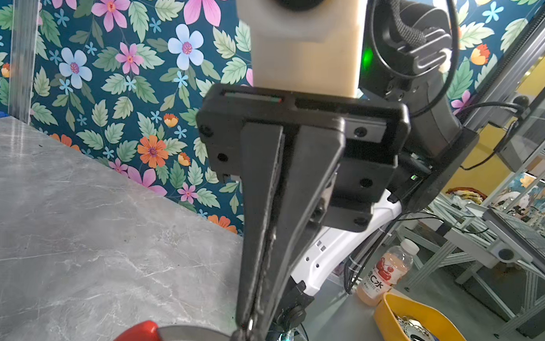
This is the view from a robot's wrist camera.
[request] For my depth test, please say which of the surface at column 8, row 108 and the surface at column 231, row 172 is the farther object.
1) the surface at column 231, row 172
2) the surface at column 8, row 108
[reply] 2)
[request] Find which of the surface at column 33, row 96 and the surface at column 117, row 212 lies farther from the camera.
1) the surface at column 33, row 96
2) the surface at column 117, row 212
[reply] 1)
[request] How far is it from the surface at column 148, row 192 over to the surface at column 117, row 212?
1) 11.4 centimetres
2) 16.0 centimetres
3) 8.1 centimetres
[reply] 1)
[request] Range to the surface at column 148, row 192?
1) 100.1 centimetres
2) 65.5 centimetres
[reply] 2)
